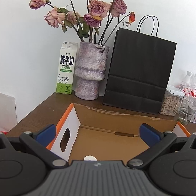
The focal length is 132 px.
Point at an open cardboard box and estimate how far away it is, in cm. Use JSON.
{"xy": [99, 113], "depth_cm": 36.0}
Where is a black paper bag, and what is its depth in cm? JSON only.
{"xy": [139, 73], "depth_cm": 51.4}
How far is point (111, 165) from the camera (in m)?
0.058
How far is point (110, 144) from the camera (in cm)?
32.6
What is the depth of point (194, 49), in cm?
53.8
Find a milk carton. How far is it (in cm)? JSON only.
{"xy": [65, 69], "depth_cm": 56.0}
